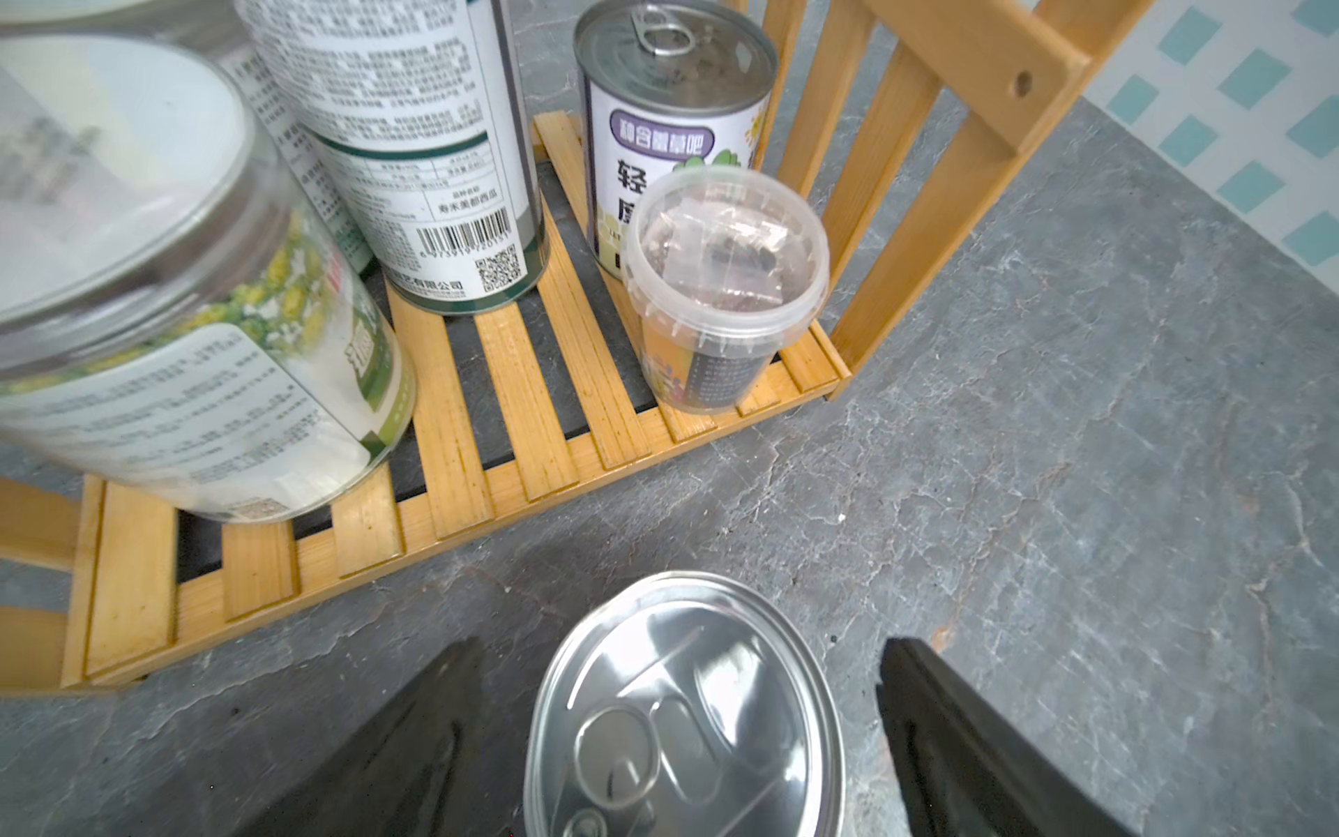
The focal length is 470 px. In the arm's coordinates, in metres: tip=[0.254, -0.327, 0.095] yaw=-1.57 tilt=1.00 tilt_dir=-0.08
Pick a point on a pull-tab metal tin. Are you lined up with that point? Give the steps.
Pull-tab metal tin: at (685, 736)
Where the gripper would land, going straight down: (664, 675)
Error right in the picture ~ 0.006 m
Error up in the picture ~ -0.012 m
Picture right, in the arm's axes = (cos(yaw), sin(yaw)) = (cos(-1.57), sin(-1.57)) = (0.001, -1.000)
Picture up, in the arm's axes = (-sin(yaw), cos(yaw)) = (1.000, 0.001)
Move = error right * picture right + error up * picture up = 0.006 * (0.001, -1.000) + (-0.012) * (1.000, 0.001) = (-0.012, -0.006) m
New position = tip + move = (0.254, -0.327) + (-0.012, -0.006) = (0.242, -0.333) m
Length of the move = sqrt((-0.012)**2 + (-0.006)**2) = 0.013 m
Lined up (within 0.02 m)? 0.013 < 0.02, so yes
